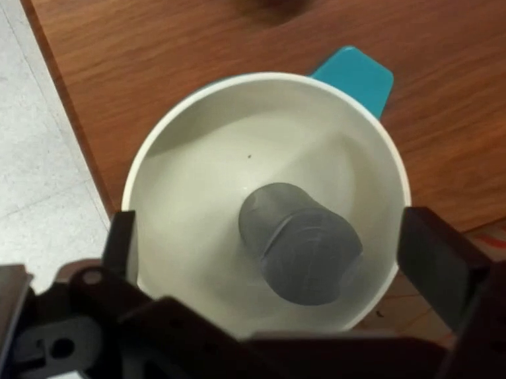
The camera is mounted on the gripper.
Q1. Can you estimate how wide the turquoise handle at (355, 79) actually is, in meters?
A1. Approximately 0.017 meters.

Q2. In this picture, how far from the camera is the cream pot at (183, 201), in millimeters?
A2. About 256 millimeters.

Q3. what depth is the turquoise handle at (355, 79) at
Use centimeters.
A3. About 20.0 centimeters.

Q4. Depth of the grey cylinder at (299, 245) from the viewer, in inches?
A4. Roughly 7.9 inches from the viewpoint.

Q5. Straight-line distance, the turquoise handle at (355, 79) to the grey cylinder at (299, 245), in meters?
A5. 0.072 meters or so.

